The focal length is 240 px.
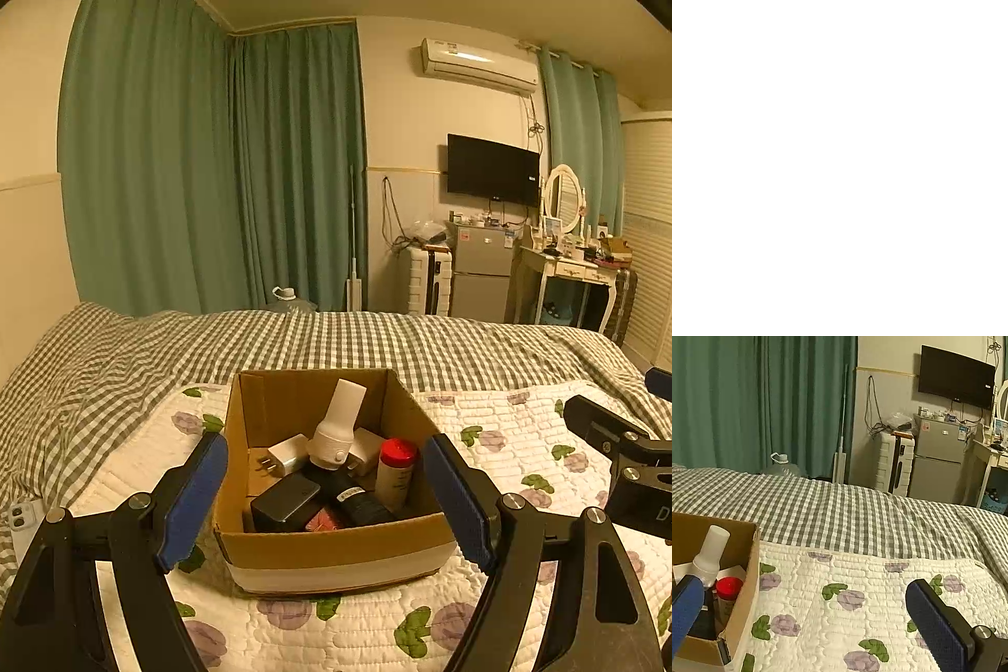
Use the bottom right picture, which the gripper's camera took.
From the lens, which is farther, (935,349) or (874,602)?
(935,349)

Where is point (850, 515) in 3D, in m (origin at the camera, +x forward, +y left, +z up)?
(0.528, -0.024, -0.025)

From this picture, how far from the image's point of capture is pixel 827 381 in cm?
201.1

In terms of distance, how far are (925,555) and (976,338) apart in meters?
2.216

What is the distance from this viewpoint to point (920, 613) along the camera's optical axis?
0.299 ft

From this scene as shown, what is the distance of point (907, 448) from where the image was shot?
67.40 inches

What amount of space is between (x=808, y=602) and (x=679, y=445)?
132.7cm

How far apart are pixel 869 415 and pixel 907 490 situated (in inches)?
28.74

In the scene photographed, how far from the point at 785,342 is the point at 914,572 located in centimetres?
225.8

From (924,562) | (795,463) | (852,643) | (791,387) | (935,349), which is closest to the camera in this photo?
(852,643)

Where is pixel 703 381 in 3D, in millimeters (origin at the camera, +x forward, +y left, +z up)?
(1232, 846, 798)

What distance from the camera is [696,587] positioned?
88 millimetres

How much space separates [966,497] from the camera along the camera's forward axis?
6.771 ft

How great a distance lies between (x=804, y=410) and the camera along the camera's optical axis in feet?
6.979

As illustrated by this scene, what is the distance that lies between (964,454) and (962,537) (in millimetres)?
1677

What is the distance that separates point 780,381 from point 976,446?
1.861 metres

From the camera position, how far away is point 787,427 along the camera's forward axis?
2.213 meters

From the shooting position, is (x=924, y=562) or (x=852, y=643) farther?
(x=924, y=562)

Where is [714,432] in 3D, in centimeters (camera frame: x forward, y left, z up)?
(148.9, 86.7, 50.8)

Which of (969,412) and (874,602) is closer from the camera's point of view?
(874,602)

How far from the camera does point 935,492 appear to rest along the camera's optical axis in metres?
1.867

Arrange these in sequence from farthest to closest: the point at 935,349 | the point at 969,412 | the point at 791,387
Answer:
1. the point at 791,387
2. the point at 969,412
3. the point at 935,349

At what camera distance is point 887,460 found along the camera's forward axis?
1763 millimetres
